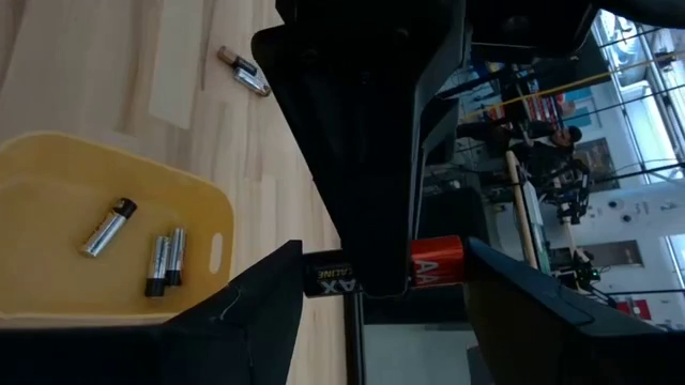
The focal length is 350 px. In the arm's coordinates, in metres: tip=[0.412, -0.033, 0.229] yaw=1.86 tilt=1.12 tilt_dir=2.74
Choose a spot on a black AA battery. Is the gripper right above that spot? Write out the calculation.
Black AA battery: pixel (329, 277)
Going straight down, the gripper lands at: (379, 254)
Error right in the image ≈ -0.017 m
Error up in the image ≈ -0.008 m
Image right, in the arm's axes = (cos(yaw), sin(yaw)) = (cos(1.86), sin(1.86)) = (-0.285, 0.958)
Image up, in the arm's axes = (-sin(yaw), cos(yaw)) = (-0.958, -0.285)
Move = error right × image right + error up × image up = -0.017 × (-0.285, 0.958) + (-0.008) × (-0.958, -0.285) = (0.013, -0.014) m
New position = tip + move = (0.412, -0.033) + (0.013, -0.014) = (0.425, -0.047) m
Distance to move = √(0.013² + (-0.014)²) = 0.019 m
Lined up (within 0.02 m)? 0.019 < 0.02, so yes
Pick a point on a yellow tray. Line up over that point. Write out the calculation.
Yellow tray: pixel (67, 175)
Going straight down, the gripper lands at: (379, 254)
Error right in the image ≈ -0.039 m
Error up in the image ≈ 0.083 m
Image right, in the arm's axes = (cos(yaw), sin(yaw)) = (cos(1.86), sin(1.86)) = (-0.285, 0.958)
Image up, in the arm's axes = (-sin(yaw), cos(yaw)) = (-0.958, -0.285)
Move = error right × image right + error up × image up = -0.039 × (-0.285, 0.958) + 0.083 × (-0.958, -0.285) = (-0.068, -0.061) m
New position = tip + move = (0.412, -0.033) + (-0.068, -0.061) = (0.344, -0.094) m
Distance to move = √((-0.068)² + (-0.061)²) = 0.091 m
Lined up to begin with (within 0.02 m)? 0.091 ≥ 0.02, so no
